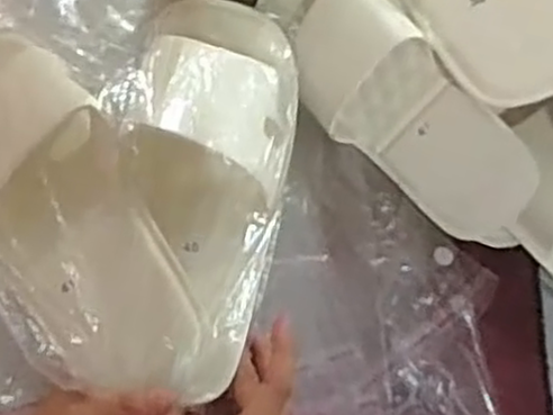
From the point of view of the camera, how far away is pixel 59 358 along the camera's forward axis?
0.461m

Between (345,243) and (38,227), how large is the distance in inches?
8.38

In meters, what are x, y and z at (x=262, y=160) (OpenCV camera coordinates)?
(-0.010, -0.030, 0.516)

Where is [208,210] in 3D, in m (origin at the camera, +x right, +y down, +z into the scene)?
(-0.045, 0.002, 0.528)

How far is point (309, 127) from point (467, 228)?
0.126 metres

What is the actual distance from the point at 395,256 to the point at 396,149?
0.077 meters

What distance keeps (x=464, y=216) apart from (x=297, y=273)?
0.120 m

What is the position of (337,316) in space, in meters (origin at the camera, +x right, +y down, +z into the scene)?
(0.037, 0.072, 0.557)

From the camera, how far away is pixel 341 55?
1.856 ft

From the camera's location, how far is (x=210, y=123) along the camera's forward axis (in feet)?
1.680

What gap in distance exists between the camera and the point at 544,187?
558 mm

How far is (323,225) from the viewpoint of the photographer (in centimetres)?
58.0

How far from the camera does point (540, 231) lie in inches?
22.29

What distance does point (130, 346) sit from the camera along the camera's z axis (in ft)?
1.556

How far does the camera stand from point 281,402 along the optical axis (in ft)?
1.562

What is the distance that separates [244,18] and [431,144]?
0.506 feet

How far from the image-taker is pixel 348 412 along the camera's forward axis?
538 millimetres

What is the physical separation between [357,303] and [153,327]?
153mm
